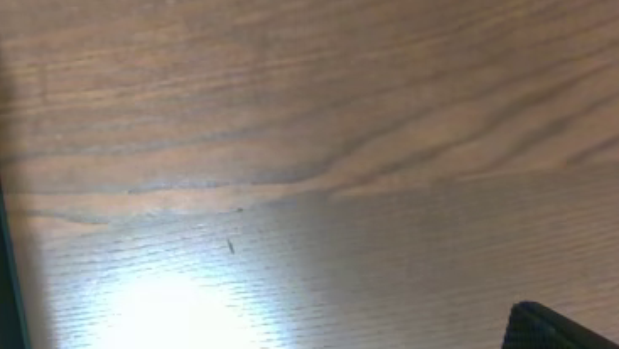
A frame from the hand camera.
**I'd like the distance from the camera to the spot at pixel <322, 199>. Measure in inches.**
13.7 inches

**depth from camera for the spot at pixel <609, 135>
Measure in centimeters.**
35.4 centimeters

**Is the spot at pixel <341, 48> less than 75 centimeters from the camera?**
yep

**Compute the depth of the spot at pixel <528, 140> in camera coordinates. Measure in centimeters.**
35.1 centimeters

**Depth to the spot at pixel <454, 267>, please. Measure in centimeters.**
36.1 centimeters

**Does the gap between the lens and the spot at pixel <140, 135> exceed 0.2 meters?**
yep

